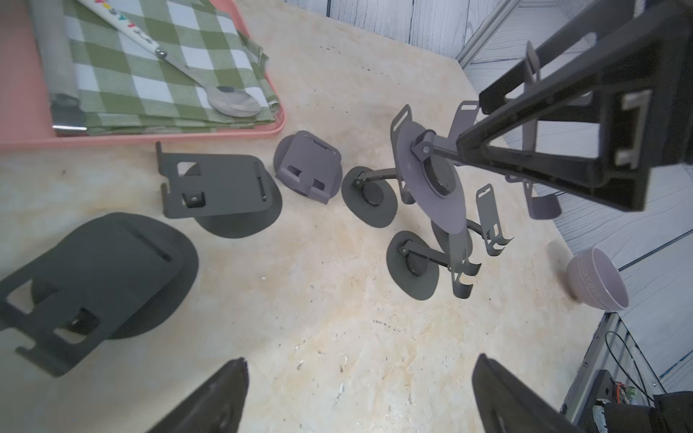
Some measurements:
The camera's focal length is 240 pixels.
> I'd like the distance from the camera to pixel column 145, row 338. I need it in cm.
The camera is 16.4 cm from pixel column 145, row 338.
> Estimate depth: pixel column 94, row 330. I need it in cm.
It's about 14.6 cm away.
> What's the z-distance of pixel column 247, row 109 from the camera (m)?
0.249 m, roughly.
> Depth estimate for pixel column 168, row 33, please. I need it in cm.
24.5 cm.
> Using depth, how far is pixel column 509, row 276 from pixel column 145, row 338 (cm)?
About 47.3 cm.
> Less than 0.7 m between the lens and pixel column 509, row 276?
yes
